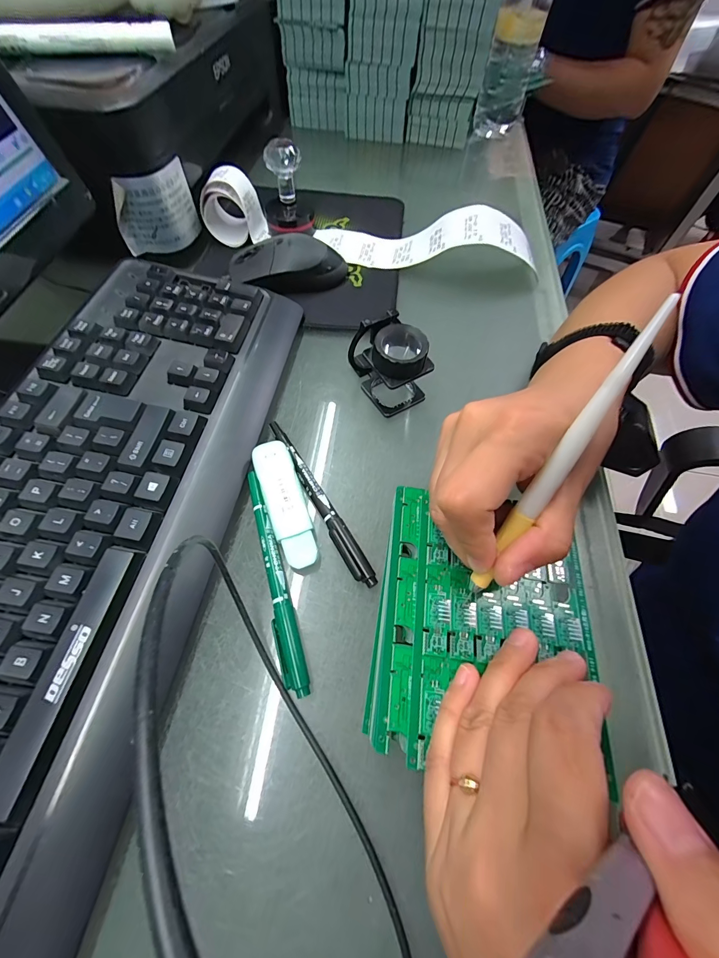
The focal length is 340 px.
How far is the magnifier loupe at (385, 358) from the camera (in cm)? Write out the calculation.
Edges: (365, 320), (409, 408)
Real size across the line of sight ≈ 7.6 cm
Size in pixels = sqrt((409 - 365)^2 + (408 - 320)^2) = 98 px
Depth = focal length * real size / size in pixels = 340 * 7.6 / 98 = 26.4 cm
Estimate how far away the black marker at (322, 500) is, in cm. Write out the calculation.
Edges: (271, 422), (371, 587)
Real size across the line of sight ≈ 13.2 cm
Size in pixels = sqrt((371 - 271)^2 + (587 - 422)^2) = 193 px
Depth = focal length * real size / size in pixels = 340 * 13.2 / 193 = 23.3 cm
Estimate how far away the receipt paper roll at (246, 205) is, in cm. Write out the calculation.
Edges: (215, 168), (242, 245)
Real size across the line of sight ≈ 8.8 cm
Size in pixels = sqrt((242 - 215)^2 + (245 - 168)^2) = 82 px
Depth = focal length * real size / size in pixels = 340 * 8.8 / 82 = 36.5 cm
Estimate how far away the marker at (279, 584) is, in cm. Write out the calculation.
Edges: (251, 468), (300, 698)
Real size across the line of sight ≈ 14.5 cm
Size in pixels = sqrt((300 - 251)^2 + (698 - 468)^2) = 235 px
Depth = focal length * real size / size in pixels = 340 * 14.5 / 235 = 21.0 cm
